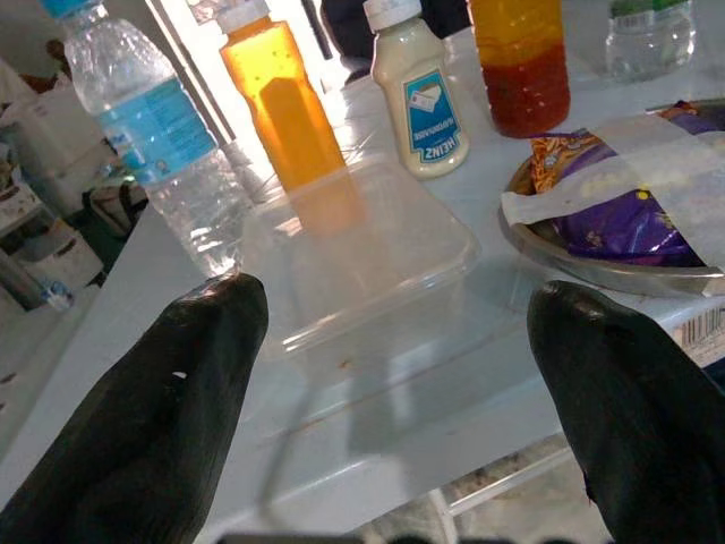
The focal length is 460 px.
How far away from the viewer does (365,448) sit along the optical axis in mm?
192

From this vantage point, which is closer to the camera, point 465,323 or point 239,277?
point 239,277

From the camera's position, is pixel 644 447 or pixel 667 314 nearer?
pixel 644 447

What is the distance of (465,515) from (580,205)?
0.773 m

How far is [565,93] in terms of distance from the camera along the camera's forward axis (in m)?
0.362

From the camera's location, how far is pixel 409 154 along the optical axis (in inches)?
14.24

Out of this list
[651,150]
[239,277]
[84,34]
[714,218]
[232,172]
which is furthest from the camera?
[232,172]

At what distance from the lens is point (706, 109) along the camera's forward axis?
0.254 metres

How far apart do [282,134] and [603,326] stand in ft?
0.934

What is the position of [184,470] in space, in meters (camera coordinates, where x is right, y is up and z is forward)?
(-0.025, -0.028, 0.064)

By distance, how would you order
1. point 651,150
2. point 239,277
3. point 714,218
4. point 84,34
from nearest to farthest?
point 239,277 → point 714,218 → point 651,150 → point 84,34

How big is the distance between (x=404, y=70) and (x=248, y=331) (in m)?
0.291

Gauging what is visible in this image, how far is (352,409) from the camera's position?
0.693ft

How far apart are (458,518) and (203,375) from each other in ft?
2.943

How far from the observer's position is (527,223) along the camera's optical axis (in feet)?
0.754

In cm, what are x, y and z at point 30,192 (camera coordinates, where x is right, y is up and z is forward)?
(-101.3, 23.7, 136.6)

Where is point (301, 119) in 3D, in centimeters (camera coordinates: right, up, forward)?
(-4.4, 10.6, 31.9)

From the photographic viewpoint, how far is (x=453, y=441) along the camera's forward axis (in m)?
0.191

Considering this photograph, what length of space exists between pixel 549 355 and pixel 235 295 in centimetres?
6.2

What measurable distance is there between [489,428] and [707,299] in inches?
4.24

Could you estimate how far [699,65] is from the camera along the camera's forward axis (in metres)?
0.373

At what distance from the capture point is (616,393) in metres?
0.067

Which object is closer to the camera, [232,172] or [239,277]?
[239,277]
